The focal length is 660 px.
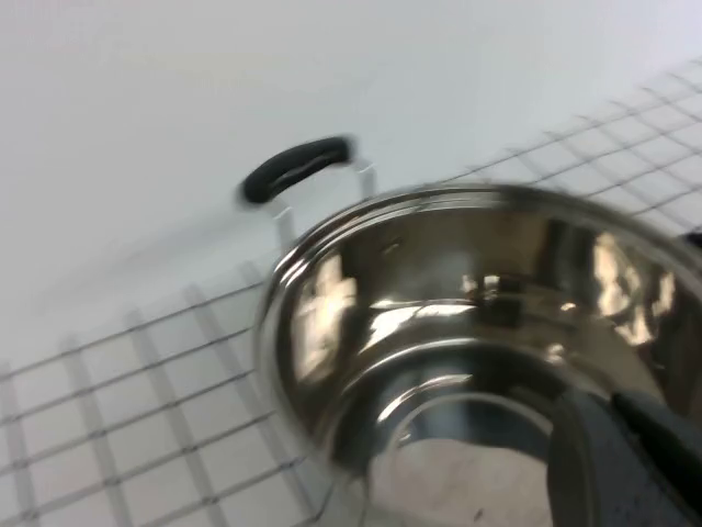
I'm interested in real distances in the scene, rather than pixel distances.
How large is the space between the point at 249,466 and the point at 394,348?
121mm

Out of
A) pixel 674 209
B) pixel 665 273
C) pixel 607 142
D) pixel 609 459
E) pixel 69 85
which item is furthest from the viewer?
pixel 607 142

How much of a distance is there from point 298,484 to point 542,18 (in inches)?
16.67

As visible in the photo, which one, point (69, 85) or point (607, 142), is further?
point (607, 142)

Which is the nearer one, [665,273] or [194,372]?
[665,273]

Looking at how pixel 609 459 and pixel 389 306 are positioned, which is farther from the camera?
pixel 389 306

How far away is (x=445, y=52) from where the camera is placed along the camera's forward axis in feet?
1.742

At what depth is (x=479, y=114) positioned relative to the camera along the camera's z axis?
0.594 meters

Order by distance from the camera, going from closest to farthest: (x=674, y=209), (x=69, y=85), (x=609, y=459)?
(x=609, y=459) → (x=69, y=85) → (x=674, y=209)

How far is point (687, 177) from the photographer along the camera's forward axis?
0.668 meters

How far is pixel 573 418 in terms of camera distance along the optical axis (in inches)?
3.98

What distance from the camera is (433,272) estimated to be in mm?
428

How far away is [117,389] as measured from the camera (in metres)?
0.485

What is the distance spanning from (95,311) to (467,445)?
11.66 inches

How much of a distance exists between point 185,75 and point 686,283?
32.4cm

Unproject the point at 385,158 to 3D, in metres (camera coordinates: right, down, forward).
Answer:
(0.033, -0.098, 0.567)

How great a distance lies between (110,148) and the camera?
1.444ft

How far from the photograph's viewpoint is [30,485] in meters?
0.427

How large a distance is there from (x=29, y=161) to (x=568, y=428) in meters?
0.405

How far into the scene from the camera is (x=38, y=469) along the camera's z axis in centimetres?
43.6

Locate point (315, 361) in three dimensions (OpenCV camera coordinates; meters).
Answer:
(-0.019, 0.054, 0.400)

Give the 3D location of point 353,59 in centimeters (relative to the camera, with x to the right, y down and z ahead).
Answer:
(0.5, -15.7, 49.1)

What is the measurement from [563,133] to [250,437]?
1.650 feet
